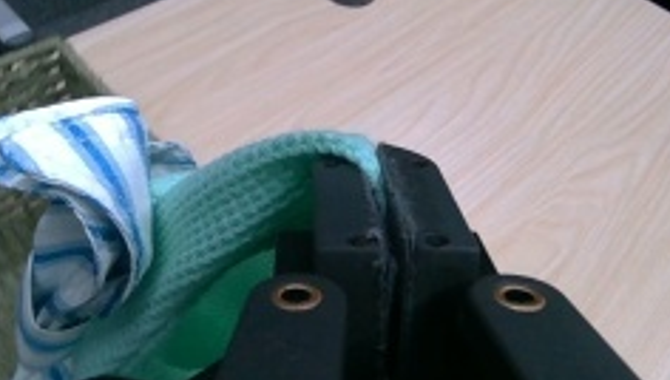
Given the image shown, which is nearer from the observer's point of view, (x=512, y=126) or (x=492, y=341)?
(x=492, y=341)

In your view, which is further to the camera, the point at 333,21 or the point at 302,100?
the point at 333,21

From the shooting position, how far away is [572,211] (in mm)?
440

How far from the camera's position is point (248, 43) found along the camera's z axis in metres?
0.497

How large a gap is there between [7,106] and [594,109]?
0.434 meters

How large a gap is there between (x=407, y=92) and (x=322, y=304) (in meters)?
0.434

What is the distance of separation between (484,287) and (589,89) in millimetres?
502

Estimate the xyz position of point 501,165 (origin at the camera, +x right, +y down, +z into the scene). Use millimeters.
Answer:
(121, -18, 456)

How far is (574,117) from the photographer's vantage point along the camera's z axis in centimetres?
50.2

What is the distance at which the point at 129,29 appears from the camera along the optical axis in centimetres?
48.8

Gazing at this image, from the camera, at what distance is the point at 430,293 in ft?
0.259

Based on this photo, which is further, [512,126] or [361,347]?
[512,126]

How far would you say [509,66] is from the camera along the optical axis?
1.730 ft

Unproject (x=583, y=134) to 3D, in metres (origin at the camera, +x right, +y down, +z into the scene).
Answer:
(0.196, -0.044, 0.491)

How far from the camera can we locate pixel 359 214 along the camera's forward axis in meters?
0.085

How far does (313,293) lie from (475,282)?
0.020 metres

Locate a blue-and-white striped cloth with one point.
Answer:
(75, 202)

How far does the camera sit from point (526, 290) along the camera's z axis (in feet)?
0.242
